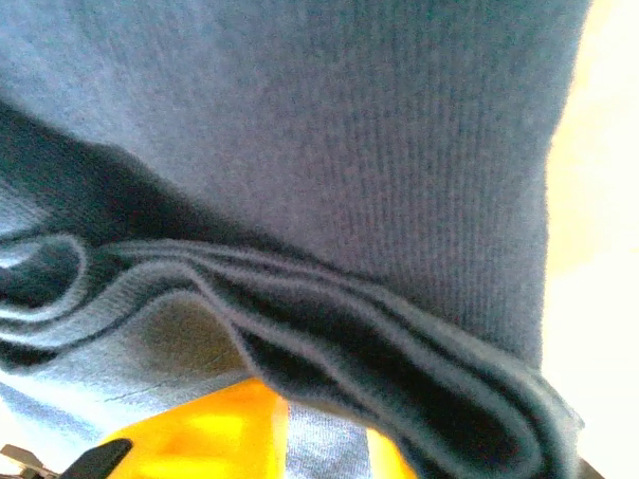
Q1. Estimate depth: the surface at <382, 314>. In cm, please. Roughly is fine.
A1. about 7 cm

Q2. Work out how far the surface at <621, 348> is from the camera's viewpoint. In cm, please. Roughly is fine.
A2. about 7 cm

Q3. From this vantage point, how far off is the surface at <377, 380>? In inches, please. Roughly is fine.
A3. about 3 in

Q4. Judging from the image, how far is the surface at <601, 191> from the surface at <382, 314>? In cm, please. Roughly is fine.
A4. about 3 cm

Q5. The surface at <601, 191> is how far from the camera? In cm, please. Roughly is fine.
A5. about 5 cm

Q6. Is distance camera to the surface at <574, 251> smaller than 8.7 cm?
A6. yes

